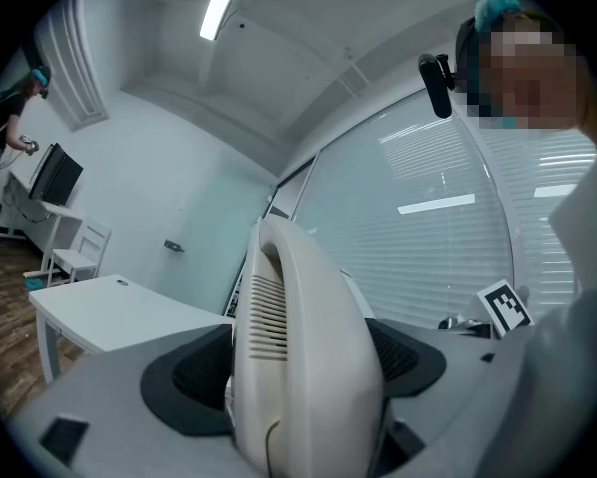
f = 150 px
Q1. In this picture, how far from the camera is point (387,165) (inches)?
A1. 22.6

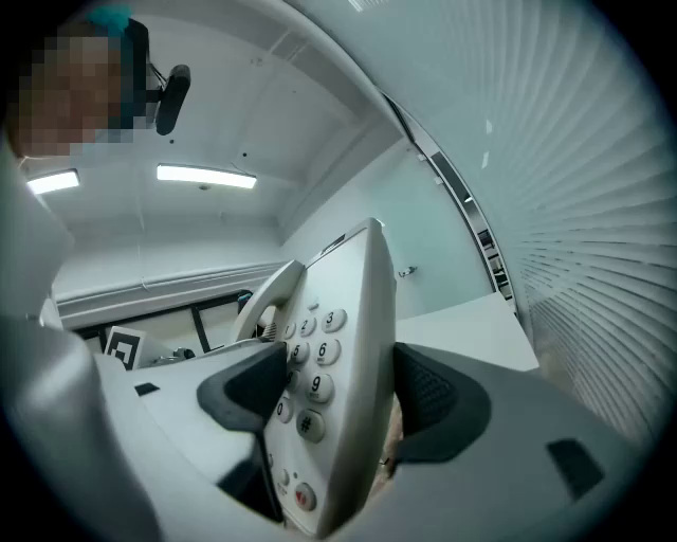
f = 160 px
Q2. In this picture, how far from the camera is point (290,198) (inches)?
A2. 115.7

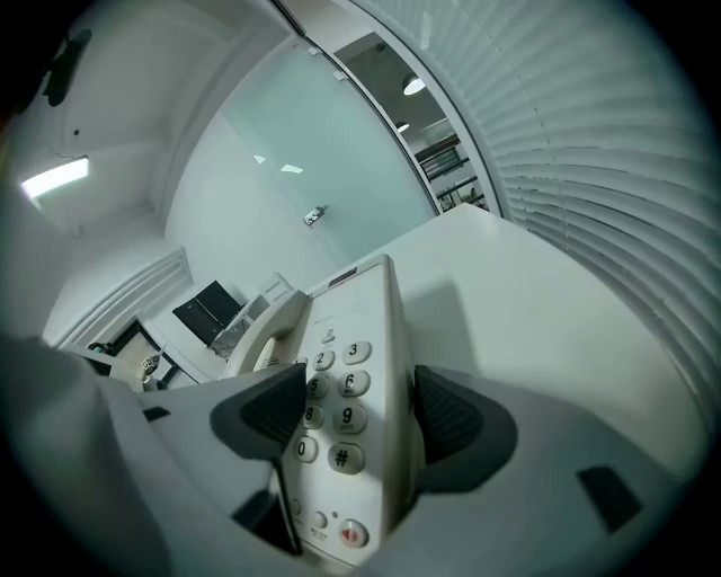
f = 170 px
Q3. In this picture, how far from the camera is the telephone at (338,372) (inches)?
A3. 4.1

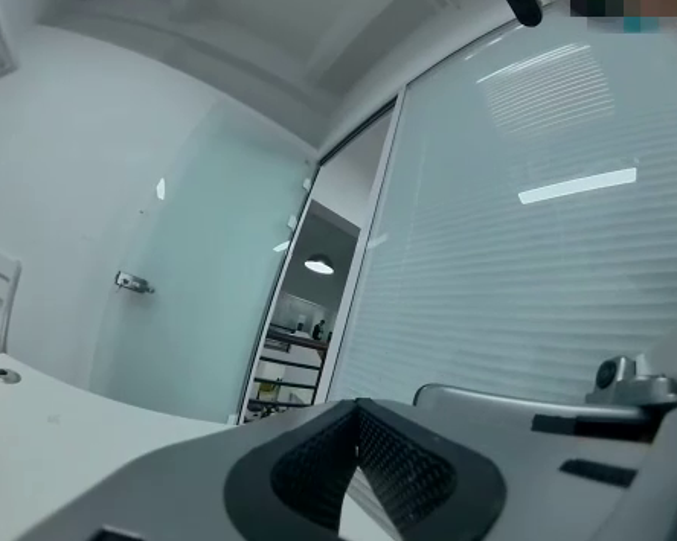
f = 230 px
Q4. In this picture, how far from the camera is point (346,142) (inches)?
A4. 57.2

